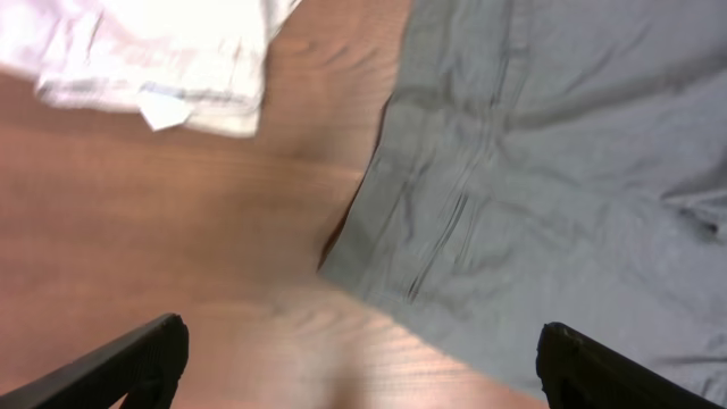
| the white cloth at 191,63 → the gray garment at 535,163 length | 13.6 inches |
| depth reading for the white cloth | 12.6 inches |
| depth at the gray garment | 15.1 inches |
